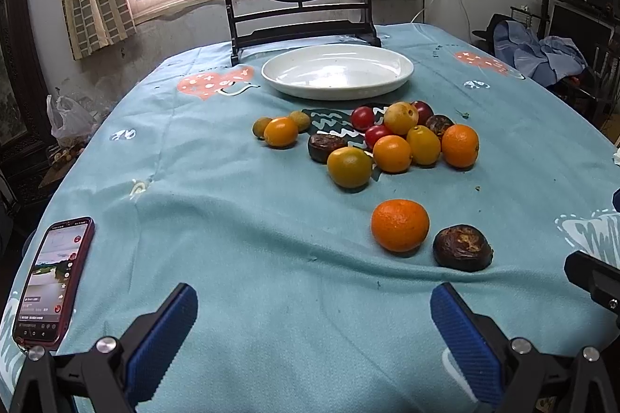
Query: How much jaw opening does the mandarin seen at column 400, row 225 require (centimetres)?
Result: around 4.4 cm
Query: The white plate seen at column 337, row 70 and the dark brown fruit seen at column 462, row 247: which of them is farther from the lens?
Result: the white plate
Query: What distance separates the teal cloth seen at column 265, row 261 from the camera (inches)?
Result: around 8.4 in
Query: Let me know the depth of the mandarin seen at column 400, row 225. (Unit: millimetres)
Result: around 198 mm
